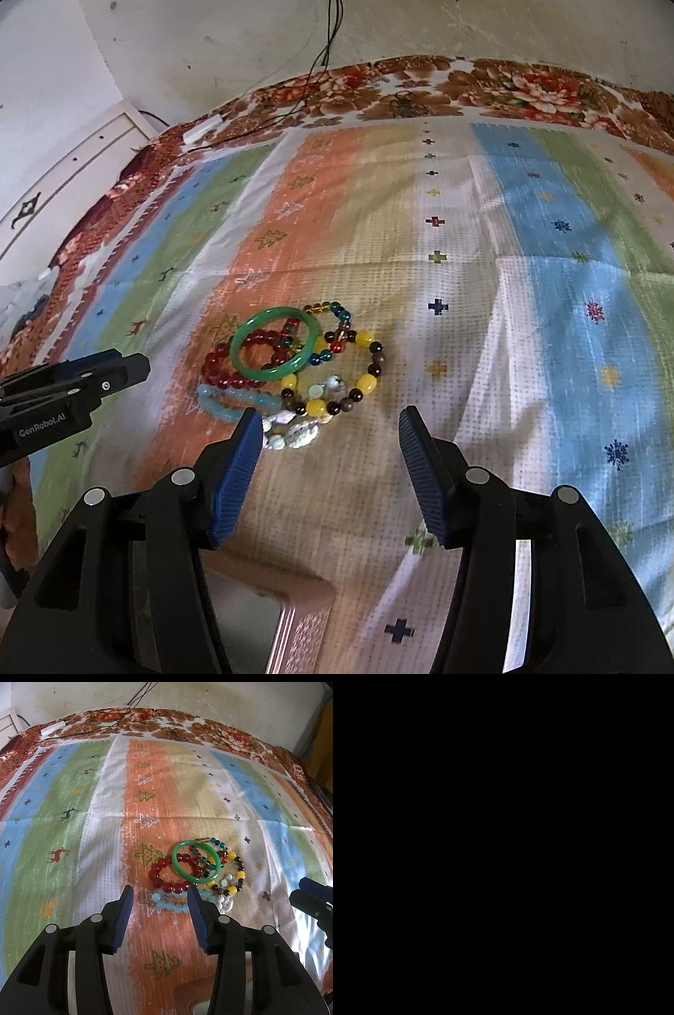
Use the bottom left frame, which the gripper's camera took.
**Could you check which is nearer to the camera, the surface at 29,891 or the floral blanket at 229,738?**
surface at 29,891

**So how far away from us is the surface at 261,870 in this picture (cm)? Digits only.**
24.9

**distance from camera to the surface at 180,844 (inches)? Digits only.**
9.3

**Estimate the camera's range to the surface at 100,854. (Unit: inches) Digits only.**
8.3

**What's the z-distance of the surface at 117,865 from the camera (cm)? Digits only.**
20.7

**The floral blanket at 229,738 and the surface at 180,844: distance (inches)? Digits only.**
31.2

